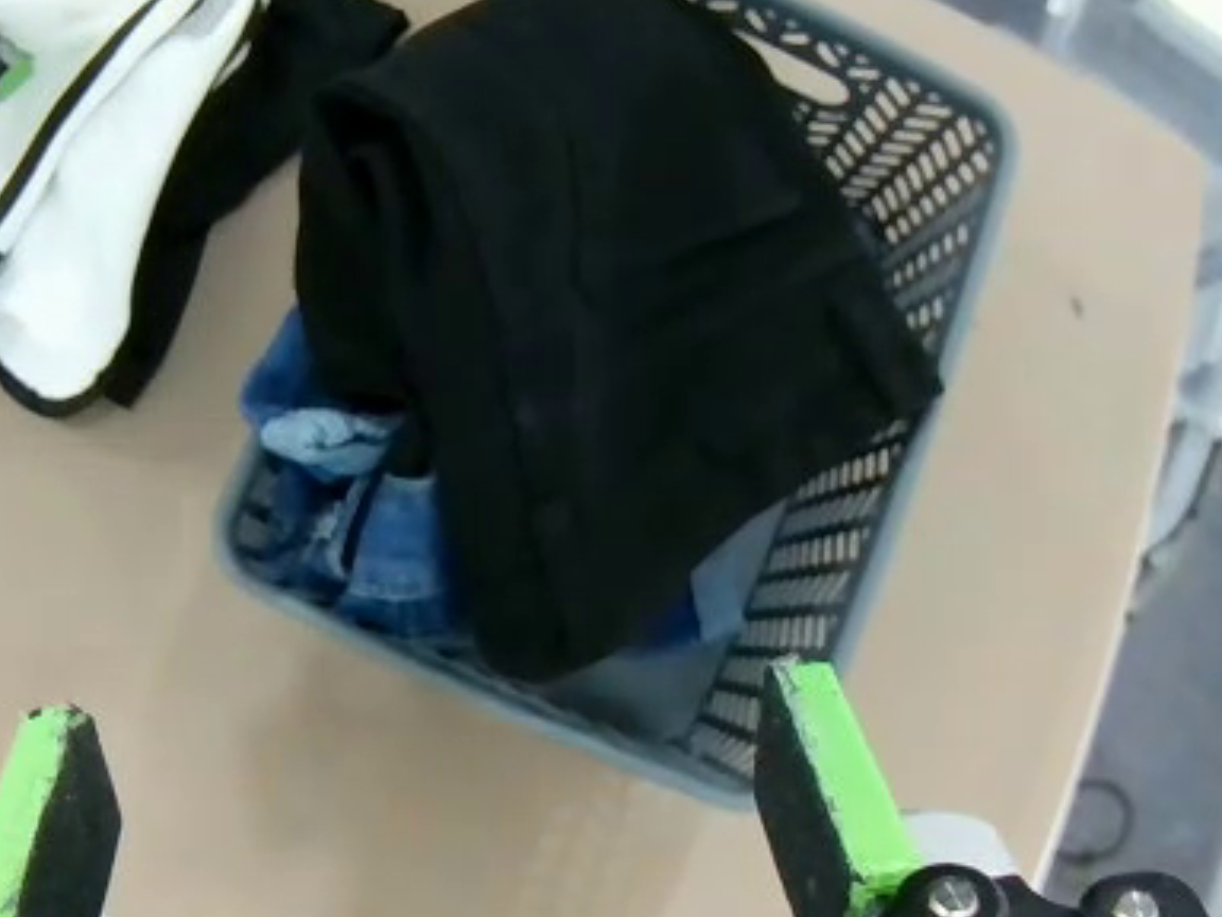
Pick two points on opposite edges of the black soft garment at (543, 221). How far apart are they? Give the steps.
Actual span: about 19.8 cm
Opposite edges: (430, 30), (728, 534)
Apparent span = sqrt((728 - 430)^2 + (534 - 30)^2) = 586 px
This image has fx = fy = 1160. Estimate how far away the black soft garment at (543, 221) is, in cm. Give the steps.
Depth = focal length * actual span / apparent span = 1160 * 19.8 / 586 = 39.2 cm
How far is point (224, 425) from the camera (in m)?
0.519
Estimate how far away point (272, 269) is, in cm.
53.5
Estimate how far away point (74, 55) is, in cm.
47.7
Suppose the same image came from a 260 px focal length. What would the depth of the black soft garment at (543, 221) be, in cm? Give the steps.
Depth = focal length * actual span / apparent span = 260 * 19.8 / 586 = 8.8 cm
